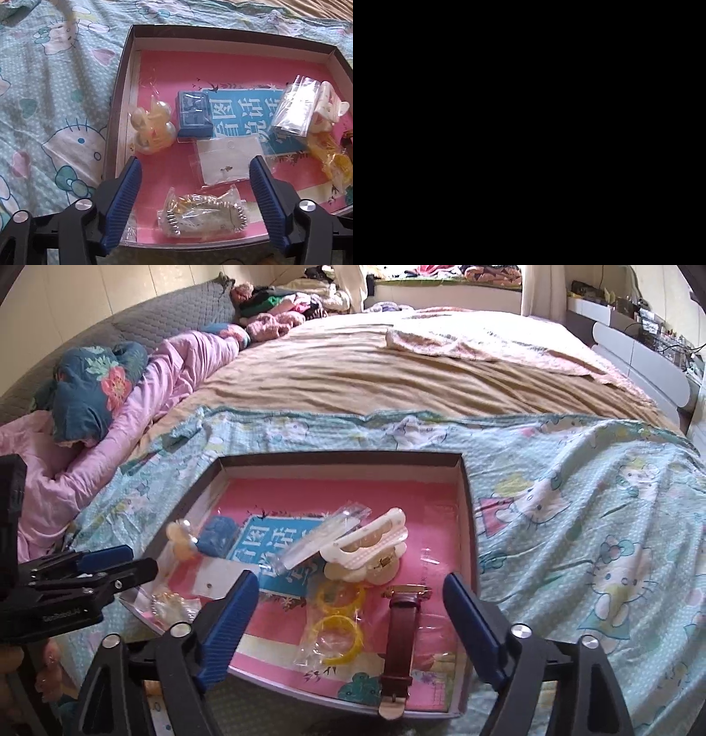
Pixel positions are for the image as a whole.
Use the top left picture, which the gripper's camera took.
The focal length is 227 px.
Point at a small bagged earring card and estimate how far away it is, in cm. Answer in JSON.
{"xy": [226, 161], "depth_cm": 18.7}
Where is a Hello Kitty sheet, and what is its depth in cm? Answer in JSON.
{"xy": [11, 100], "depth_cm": 20.4}
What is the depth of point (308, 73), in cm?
29.4
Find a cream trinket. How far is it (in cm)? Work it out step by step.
Location: (154, 126)
Edge pixels: (133, 127), (170, 121)
Span in the image = sqrt((170 - 133)^2 + (127 - 121)^2) = 37 px
Actual span: about 3.1 cm
Depth = focal length * actual span / span in the image = 227 * 3.1 / 37 = 19.0 cm
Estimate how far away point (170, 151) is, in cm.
19.9
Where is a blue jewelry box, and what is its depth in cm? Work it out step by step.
Location: (193, 114)
Edge pixels: (178, 115), (210, 114)
Span in the image = sqrt((210 - 178)^2 + (115 - 114)^2) = 32 px
Actual span: about 2.8 cm
Depth = focal length * actual span / span in the image = 227 * 2.8 / 32 = 19.9 cm
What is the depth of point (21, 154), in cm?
17.2
